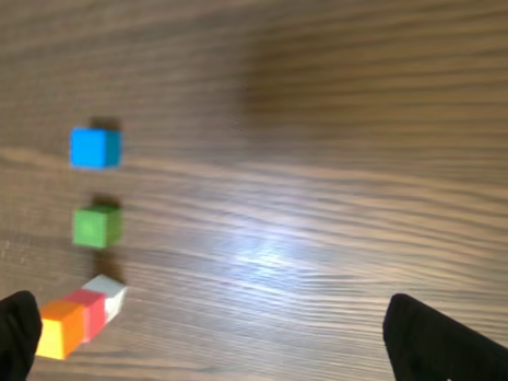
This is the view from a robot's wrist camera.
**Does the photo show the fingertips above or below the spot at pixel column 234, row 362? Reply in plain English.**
The fingertips appear above the spot at pixel column 234, row 362 in the photo.

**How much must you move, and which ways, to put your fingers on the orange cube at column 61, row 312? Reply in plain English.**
You'd move 10 cm left, 11 cm down and 10 cm forward.

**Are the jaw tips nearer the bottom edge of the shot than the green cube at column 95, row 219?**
Yes.

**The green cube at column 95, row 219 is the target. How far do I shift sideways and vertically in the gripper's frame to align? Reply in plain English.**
The in-plane displacement from the gripper axis to the green cube at column 95, row 219 amounts to 9 cm left and 7 cm down.

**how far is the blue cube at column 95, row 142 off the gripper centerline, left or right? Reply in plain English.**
9 cm left, more or less.

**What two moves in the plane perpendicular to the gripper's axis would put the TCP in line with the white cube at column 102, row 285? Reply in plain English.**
The in-plane displacement from the gripper axis to the white cube at column 102, row 285 amounts to 9 cm left and 12 cm down.

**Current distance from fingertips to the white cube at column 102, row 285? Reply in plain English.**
Looks like 22 cm.

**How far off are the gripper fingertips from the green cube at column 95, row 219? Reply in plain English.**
Distance is 20 cm.

